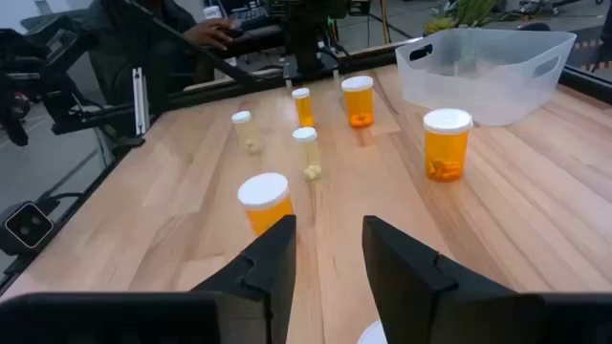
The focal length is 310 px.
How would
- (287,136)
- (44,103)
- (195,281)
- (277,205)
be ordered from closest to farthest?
(277,205), (195,281), (287,136), (44,103)

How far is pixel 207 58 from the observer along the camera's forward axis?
2.281 ft

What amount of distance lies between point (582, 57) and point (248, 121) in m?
3.544

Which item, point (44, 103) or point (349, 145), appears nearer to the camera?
point (349, 145)

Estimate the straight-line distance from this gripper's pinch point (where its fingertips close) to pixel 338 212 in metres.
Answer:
0.217

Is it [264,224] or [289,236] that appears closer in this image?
[289,236]

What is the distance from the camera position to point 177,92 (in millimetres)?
743

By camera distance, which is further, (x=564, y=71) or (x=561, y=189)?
(x=564, y=71)

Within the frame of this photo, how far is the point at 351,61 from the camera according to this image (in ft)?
2.281

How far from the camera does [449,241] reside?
0.266 meters

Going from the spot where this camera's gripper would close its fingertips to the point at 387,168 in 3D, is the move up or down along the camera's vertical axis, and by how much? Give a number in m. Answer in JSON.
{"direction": "up", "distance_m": 0.024}

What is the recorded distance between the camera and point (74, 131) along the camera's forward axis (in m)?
0.740

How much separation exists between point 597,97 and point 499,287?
50.1cm

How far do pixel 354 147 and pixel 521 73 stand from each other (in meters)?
0.211

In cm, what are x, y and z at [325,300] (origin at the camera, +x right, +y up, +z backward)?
(1.6, -9.9, -24.2)

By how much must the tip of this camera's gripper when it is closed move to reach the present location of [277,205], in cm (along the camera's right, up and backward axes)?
(-3.3, -0.9, -14.9)

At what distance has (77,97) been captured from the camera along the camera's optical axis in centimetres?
72.2

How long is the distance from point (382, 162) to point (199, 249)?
0.232 metres

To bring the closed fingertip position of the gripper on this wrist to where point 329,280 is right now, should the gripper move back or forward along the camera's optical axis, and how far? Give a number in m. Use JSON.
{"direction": "forward", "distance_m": 0.147}

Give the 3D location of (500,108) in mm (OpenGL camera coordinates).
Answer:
(245, 81, -386)

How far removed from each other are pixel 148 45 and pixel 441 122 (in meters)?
0.650

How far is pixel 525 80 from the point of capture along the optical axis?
36.7 centimetres

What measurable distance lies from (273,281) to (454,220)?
26.5cm

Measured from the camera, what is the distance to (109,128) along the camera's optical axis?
71.3cm

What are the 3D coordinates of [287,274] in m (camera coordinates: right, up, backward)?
(-0.005, -0.026, -0.079)

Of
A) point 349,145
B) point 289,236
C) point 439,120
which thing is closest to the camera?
point 289,236

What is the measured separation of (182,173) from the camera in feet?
1.510
